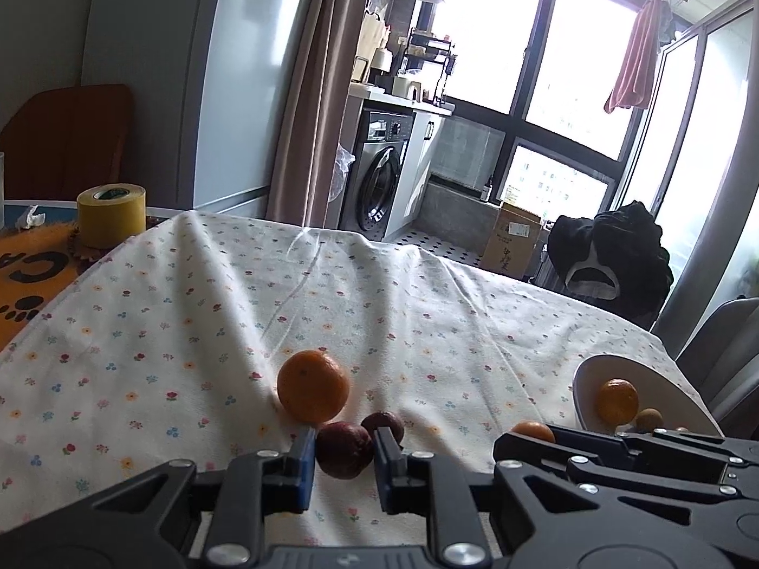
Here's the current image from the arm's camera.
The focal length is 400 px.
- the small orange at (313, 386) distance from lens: 22.6cm
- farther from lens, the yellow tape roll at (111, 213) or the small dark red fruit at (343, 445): the yellow tape roll
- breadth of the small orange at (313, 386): 4.3cm
